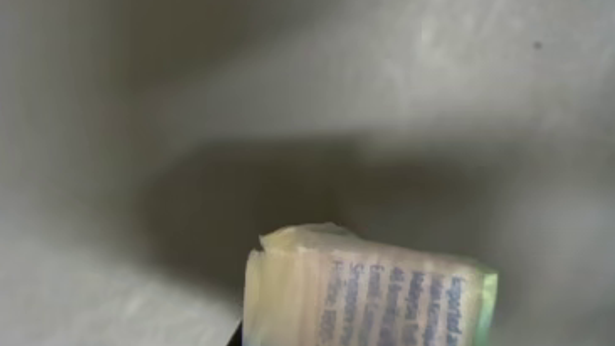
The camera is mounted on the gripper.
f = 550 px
In camera coordinates, the spot at (22, 152) has a depth of 9.3 centimetres.
The camera's distance to the spot at (269, 106) comes out to 9.0 centimetres.
The camera is separated from the spot at (538, 313) by 10.1 centimetres.
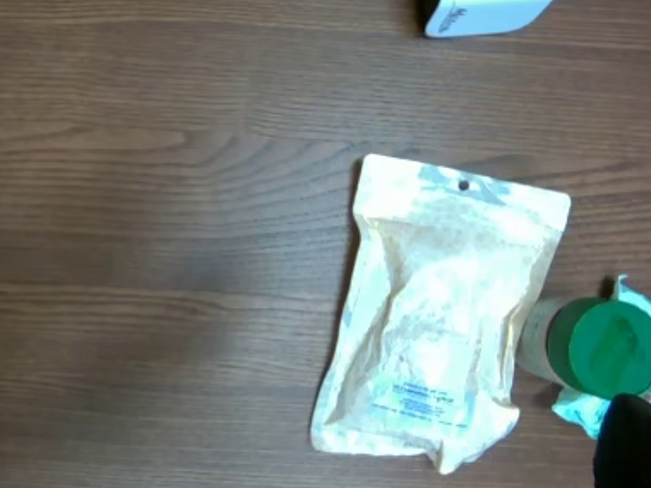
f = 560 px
In camera coordinates, the spot at (77, 259) has a depth of 40.1 centimetres.
The camera's distance to the spot at (26, 226) comes out to 39.4 centimetres.
The camera is separated from the spot at (353, 117) by 44.6 centimetres.
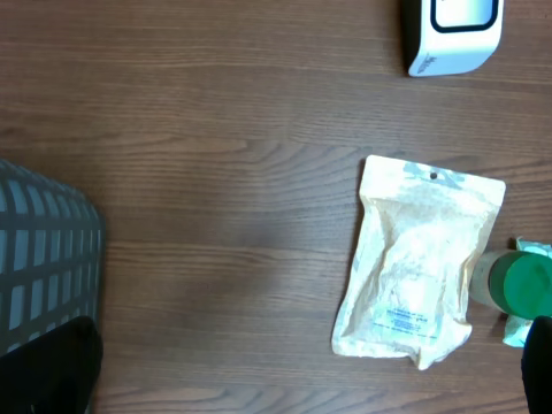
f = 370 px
In camera coordinates, the spot at (370, 91) has a depth of 44.0 centimetres.
The camera's distance to the spot at (542, 205) comes out to 43.9 centimetres.
The camera is separated from the spot at (254, 304) by 42.6 centimetres.
